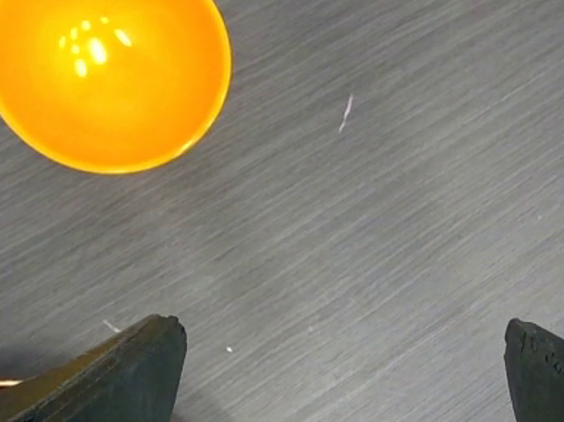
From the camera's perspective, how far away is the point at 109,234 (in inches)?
13.37

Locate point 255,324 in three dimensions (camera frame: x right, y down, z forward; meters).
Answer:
(-0.015, 0.068, 0.345)

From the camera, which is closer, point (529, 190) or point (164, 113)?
point (164, 113)

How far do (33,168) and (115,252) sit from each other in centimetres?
6.3

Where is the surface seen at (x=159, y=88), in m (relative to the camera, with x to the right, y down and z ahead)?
(-0.065, -0.065, 0.328)

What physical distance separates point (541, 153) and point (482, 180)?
1.86 inches

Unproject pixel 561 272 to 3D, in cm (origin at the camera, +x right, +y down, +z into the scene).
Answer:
(18.9, 4.1, 36.9)

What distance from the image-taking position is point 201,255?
0.34 m

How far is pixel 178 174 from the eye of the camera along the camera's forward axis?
346mm

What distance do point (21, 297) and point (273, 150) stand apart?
0.532ft

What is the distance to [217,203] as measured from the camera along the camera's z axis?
348mm

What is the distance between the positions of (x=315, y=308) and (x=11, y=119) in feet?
0.61

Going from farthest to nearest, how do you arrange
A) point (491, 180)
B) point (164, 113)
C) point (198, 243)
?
1. point (491, 180)
2. point (198, 243)
3. point (164, 113)

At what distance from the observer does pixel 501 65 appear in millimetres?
374

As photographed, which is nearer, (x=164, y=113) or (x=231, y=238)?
(x=164, y=113)

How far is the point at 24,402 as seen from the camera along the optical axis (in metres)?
0.09

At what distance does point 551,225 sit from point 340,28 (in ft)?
0.62

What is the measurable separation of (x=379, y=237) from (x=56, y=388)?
0.28 m

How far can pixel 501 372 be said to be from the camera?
36.0 cm

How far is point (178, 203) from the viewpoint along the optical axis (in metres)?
0.34

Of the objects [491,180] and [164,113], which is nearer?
[164,113]

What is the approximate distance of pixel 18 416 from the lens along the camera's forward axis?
3.32 inches

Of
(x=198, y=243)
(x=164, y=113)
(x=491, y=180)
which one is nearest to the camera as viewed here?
(x=164, y=113)
